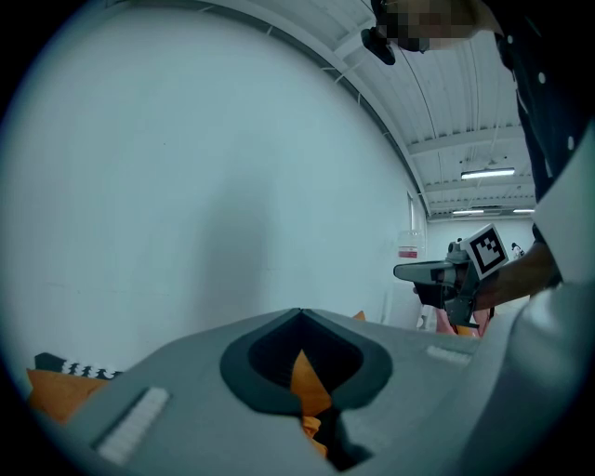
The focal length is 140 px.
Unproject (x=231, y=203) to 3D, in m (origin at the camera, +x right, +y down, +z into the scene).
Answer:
(-0.227, -0.124, 0.436)

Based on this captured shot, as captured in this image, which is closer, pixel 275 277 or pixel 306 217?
pixel 275 277

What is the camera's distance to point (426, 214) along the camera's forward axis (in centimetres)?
412.4

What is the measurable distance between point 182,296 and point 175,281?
0.050 m

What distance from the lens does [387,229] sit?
1.262m

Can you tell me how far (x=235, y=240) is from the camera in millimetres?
447

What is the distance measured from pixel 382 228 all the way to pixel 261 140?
3.902 ft

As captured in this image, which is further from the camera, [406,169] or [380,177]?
[406,169]

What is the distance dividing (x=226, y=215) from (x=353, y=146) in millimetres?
1072

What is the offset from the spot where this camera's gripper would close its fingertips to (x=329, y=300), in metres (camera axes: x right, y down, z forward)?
(0.158, 0.276, 0.607)

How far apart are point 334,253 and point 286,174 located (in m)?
0.465

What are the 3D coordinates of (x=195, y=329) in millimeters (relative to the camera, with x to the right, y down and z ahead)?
(-330, 287, 345)

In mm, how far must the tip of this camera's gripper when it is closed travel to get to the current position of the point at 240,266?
402

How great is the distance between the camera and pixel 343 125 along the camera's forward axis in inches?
34.76

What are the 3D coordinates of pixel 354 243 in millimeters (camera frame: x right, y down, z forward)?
(362, 21, 876)

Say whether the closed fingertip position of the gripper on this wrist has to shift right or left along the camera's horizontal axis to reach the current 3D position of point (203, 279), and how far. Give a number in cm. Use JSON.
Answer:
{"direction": "left", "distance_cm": 30.3}

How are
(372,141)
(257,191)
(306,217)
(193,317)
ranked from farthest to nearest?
(372,141) > (306,217) > (257,191) > (193,317)

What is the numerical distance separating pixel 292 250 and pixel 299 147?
50.4cm

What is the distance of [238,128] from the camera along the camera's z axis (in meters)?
0.438

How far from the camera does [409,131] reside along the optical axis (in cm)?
143.7

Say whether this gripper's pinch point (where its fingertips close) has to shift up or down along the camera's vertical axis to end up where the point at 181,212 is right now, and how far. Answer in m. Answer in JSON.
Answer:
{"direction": "up", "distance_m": 0.135}

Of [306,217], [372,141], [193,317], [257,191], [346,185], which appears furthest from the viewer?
[372,141]

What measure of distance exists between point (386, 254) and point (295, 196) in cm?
111.6

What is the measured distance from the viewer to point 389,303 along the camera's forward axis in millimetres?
1314

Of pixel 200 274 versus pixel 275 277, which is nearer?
pixel 200 274

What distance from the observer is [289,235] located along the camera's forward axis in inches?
22.74

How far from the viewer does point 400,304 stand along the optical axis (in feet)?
3.367
